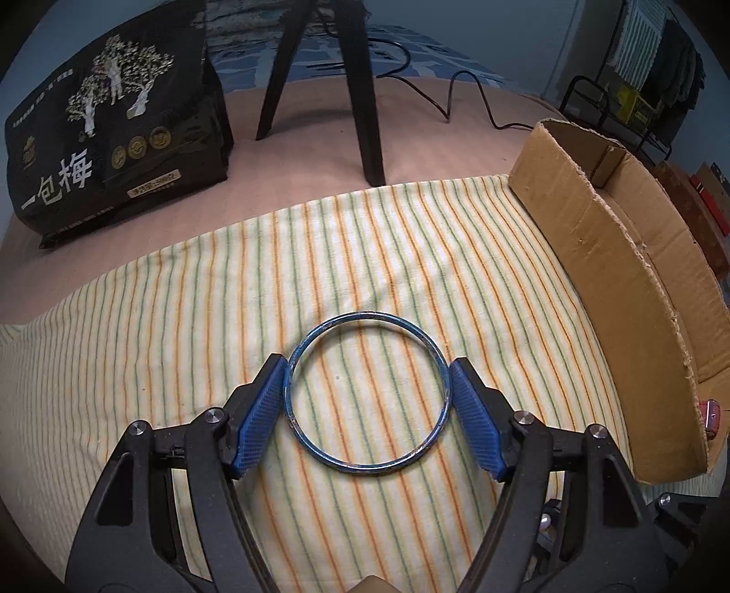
Prompt: Depth estimate for the spot at [388, 399], please.
Response: 0.112 metres

Prompt: From where this photo was taken, how far away is the spot at [335, 116]?
Response: 0.241 metres

Prompt: What's the distance from my viewpoint to the spot at [381, 207]?
Response: 0.167 metres

Prompt: How far into the scene is the spot at [440, 252], counting from the camera?
Response: 0.152 metres

Prompt: Depth reading at the spot at [484, 213]?
Response: 0.174 metres

Prompt: Roughly how far is the spot at [440, 252] from the spot at [377, 426] in the actual scene?
Response: 0.097 metres

